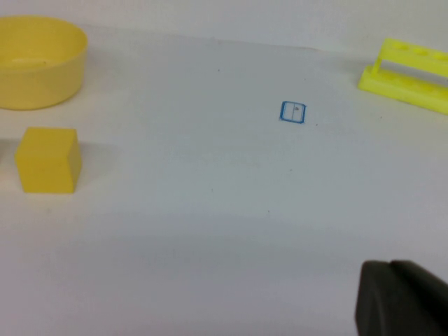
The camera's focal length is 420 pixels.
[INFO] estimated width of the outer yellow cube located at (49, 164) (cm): 5
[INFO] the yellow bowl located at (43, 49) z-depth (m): 0.46
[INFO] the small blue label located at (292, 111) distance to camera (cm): 45
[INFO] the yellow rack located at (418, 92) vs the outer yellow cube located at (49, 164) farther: yellow rack
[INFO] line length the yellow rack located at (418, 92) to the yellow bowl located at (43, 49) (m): 0.42
